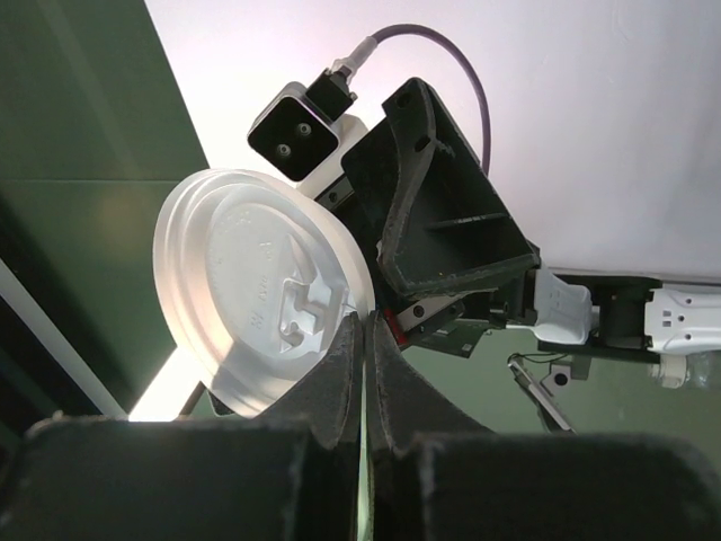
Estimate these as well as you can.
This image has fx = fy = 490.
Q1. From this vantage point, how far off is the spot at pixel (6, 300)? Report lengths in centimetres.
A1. 163.9 cm

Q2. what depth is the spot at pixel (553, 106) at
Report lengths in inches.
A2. 23.5 in

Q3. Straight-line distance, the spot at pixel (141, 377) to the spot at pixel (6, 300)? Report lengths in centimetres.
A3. 59.4 cm

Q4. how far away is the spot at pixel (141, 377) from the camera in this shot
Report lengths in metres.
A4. 2.036 m

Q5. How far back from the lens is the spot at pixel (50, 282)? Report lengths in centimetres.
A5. 177.4 cm

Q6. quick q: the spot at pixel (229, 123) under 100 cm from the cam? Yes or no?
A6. yes

